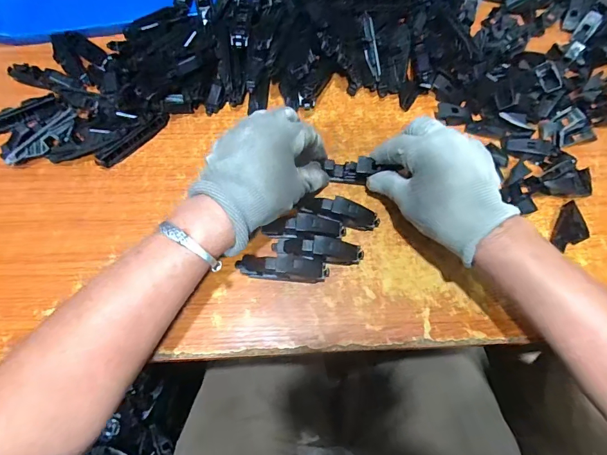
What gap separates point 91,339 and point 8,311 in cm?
15.4

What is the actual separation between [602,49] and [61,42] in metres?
0.619

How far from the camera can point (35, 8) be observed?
16.80 inches

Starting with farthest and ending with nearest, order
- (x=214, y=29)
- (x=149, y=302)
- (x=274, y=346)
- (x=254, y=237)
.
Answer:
(x=214, y=29), (x=254, y=237), (x=274, y=346), (x=149, y=302)

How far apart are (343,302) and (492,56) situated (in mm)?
324

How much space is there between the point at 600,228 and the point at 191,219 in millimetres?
386

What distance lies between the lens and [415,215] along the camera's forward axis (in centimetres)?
30.8

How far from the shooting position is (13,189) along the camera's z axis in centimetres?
36.7

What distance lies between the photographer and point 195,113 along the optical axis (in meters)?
0.407

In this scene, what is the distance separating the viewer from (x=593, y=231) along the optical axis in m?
0.369

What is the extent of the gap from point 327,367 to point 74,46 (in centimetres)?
46.1

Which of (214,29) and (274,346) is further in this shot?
(214,29)

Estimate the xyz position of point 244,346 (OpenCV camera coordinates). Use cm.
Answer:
(-5.0, 10.1, 31.9)

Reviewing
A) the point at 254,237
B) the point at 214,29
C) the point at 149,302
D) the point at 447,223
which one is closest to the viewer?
the point at 149,302

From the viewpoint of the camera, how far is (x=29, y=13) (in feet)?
1.396

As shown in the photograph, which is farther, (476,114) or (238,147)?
(476,114)

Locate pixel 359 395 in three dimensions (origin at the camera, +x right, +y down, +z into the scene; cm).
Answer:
(6.4, 19.1, 42.5)

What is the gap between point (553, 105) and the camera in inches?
16.17

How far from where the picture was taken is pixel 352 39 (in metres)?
0.397

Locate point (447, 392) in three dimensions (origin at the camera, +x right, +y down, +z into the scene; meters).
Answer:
(0.163, 0.187, 0.423)

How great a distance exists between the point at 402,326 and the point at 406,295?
28 millimetres

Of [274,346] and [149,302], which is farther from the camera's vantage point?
[274,346]

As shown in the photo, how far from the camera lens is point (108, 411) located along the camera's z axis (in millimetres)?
245
